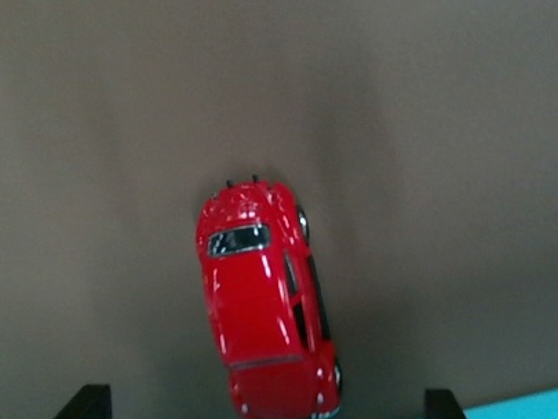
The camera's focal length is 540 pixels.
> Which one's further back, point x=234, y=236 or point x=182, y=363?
point x=182, y=363
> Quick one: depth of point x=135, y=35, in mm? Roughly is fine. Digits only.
211
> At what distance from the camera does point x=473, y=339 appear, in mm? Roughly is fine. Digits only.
208
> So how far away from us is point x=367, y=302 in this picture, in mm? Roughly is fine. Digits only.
213
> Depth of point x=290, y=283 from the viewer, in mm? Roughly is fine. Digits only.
198
